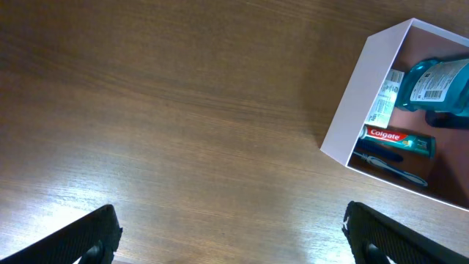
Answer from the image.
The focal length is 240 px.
Query: Along the approach direction, how far is the toothpaste tube at pixel (419, 144) past the fingertips? Measure in inches. Format: JSON
Result: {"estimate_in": 10.1}
Query: How far left or right should I steer the arm to line up with the toothpaste tube at pixel (419, 144)? Measure in inches. Format: JSON Positive means right.
Result: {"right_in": 11.4}
Query: distance left right from fingers to the teal bottle at pixel (434, 91)? Measure in inches. Format: JSON Use signs: + is right.
Result: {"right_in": 9.9}
Query: Give the along-axis distance from the fingertip plane to the toothbrush at pixel (374, 160). Measure in inches. Format: JSON
Result: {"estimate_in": 10.2}
Query: How far ahead of the fingertips is the teal bottle at pixel (434, 91), measured along the gripper's pointing direction? Measure in inches. Format: JSON
Result: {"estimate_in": 8.6}
